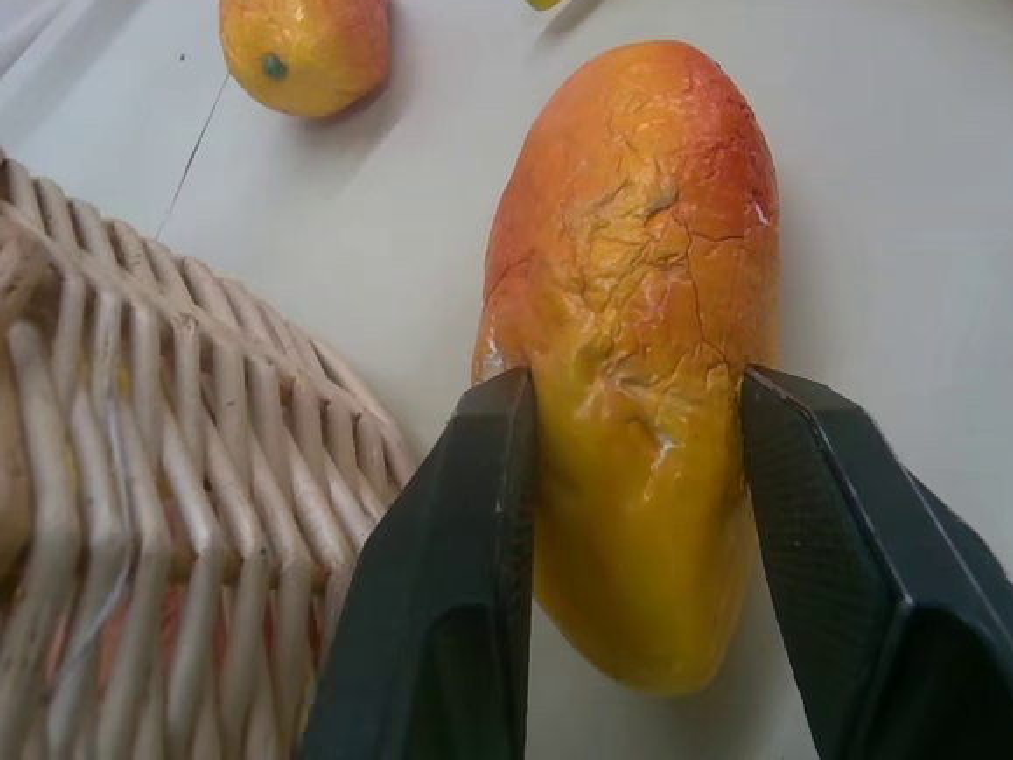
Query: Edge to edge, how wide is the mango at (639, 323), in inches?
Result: 1.6
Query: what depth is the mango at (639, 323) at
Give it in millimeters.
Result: 92
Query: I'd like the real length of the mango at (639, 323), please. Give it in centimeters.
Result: 10.0
